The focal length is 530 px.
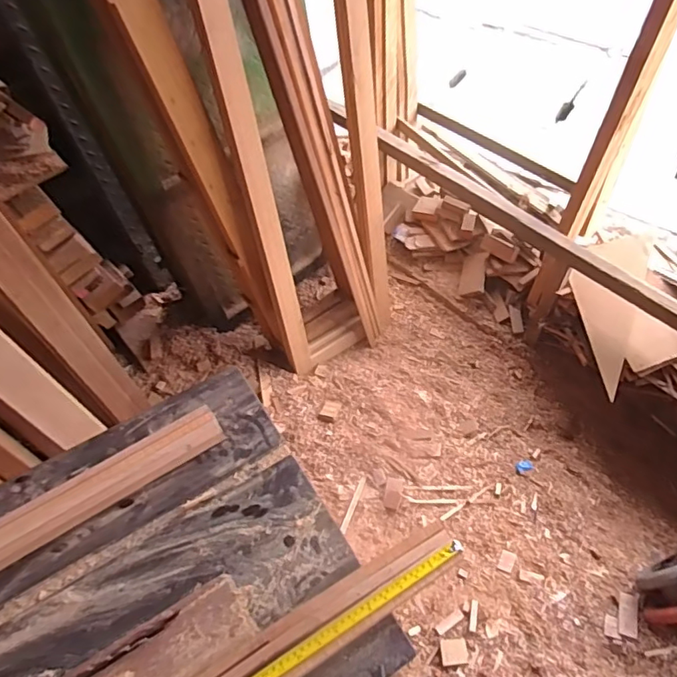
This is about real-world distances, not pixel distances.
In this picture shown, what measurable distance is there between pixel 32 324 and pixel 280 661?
1.047 m

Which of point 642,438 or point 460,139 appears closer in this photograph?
point 642,438

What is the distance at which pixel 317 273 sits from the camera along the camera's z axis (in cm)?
219.2

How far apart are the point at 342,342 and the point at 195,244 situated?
60.3 centimetres

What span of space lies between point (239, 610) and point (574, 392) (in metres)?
1.379

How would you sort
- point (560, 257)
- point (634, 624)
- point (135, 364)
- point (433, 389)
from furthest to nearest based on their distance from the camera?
point (135, 364), point (433, 389), point (560, 257), point (634, 624)

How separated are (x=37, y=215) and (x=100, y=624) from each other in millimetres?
1184

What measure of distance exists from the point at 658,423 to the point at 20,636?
161.7 centimetres

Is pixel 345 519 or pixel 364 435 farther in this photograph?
pixel 364 435

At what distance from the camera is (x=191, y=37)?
4.380ft

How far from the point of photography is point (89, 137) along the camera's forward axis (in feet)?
5.199

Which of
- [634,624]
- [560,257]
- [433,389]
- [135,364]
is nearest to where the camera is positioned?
[634,624]

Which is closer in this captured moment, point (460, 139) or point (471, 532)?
point (471, 532)

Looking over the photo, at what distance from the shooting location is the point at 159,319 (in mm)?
1972

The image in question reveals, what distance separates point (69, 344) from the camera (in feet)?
4.859

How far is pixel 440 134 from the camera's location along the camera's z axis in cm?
200.2

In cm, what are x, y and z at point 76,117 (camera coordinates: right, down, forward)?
(-71.2, -60.7, 154.8)

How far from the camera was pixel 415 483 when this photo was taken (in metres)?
1.536

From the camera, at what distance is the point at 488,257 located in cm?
191.0

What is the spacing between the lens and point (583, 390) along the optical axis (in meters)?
1.707

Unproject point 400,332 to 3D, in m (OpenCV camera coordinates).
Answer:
(0.242, -0.021, 1.988)

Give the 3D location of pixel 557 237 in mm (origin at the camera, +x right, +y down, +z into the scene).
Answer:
(658, -303, 1521)

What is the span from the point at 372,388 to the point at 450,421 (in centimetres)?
29.3
